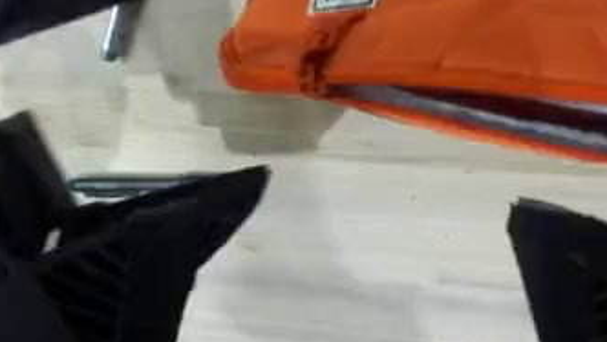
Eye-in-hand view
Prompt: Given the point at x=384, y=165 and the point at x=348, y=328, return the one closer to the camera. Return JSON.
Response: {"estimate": "point at x=384, y=165"}

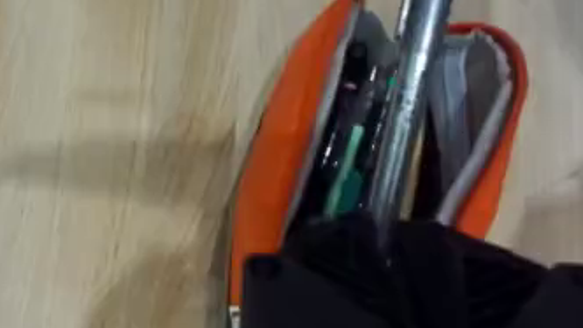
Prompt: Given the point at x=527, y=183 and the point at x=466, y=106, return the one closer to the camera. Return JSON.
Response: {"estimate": "point at x=466, y=106"}

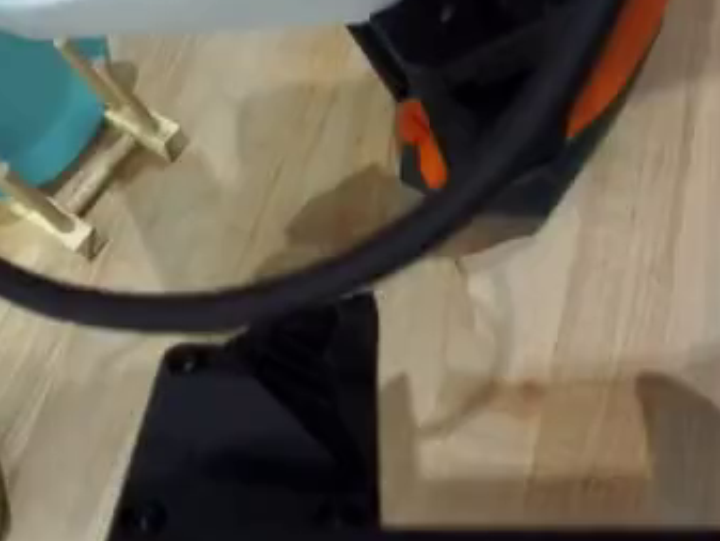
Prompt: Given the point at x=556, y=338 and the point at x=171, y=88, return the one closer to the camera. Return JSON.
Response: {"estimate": "point at x=556, y=338"}

